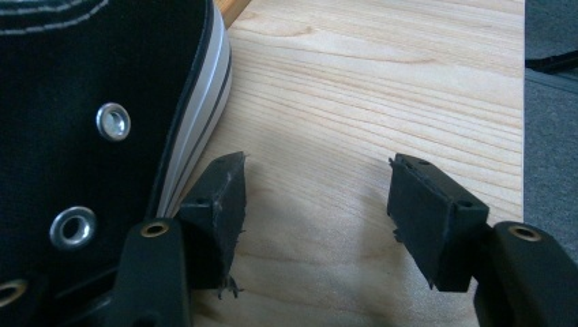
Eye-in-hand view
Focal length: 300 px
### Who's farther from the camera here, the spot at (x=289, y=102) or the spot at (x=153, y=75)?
the spot at (x=289, y=102)

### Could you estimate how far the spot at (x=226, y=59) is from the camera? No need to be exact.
around 11 centimetres

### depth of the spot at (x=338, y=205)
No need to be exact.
around 11 centimetres

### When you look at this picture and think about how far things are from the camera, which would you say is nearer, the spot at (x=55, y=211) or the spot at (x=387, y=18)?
the spot at (x=55, y=211)

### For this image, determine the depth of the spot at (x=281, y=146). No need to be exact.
around 12 centimetres

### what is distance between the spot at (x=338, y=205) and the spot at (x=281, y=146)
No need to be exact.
around 3 centimetres

